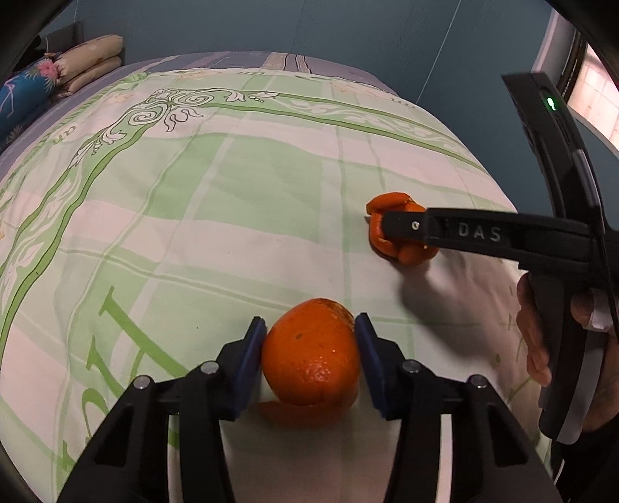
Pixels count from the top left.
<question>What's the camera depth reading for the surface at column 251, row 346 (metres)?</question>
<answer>Around 0.092 m</answer>
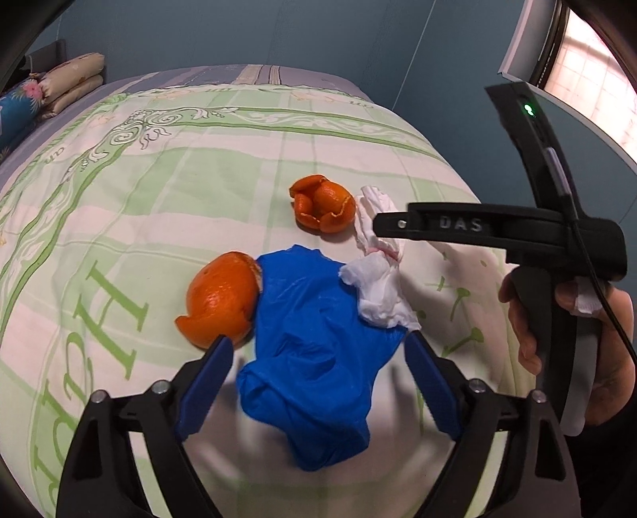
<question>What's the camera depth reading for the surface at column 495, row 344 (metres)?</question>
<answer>Around 0.164 m</answer>
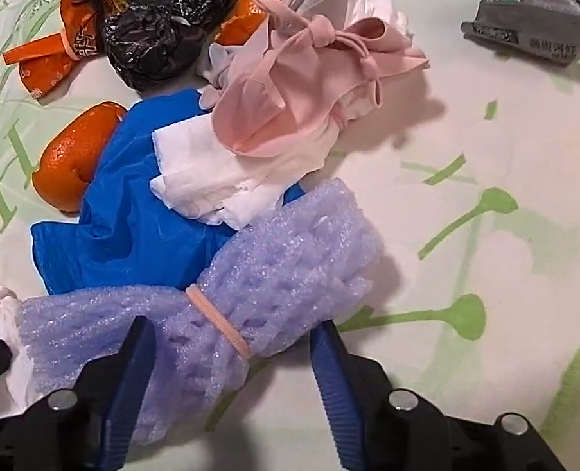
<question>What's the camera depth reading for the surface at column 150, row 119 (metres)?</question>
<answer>Around 0.170 m</answer>
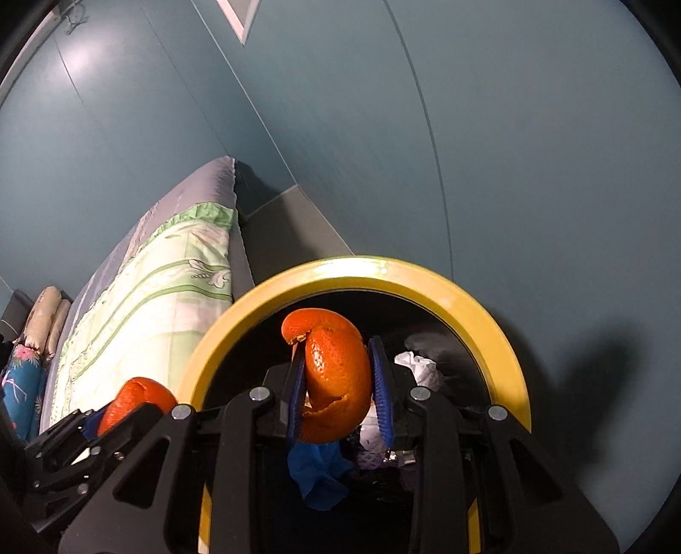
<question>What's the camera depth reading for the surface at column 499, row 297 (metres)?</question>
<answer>Around 0.207 m</answer>
